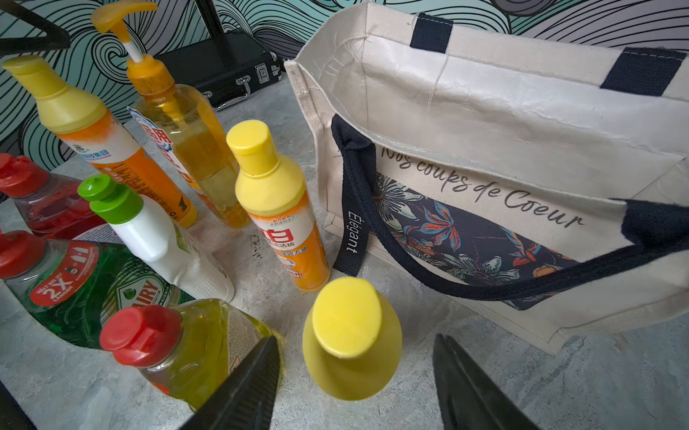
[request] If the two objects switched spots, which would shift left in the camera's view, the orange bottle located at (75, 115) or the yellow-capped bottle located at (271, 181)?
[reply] The yellow-capped bottle.
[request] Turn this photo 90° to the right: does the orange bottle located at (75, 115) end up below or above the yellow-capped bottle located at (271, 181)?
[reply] Above.
